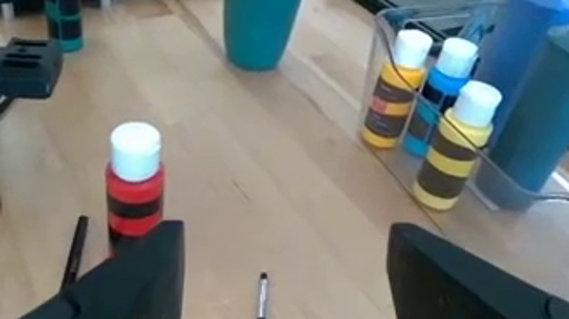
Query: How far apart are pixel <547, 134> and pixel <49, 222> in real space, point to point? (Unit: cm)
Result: Approximately 35.7 cm.
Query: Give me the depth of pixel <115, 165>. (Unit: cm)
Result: 30.6 cm, roughly.
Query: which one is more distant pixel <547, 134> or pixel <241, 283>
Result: That's pixel <547, 134>.
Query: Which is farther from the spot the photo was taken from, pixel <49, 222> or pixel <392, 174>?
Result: That's pixel <392, 174>.
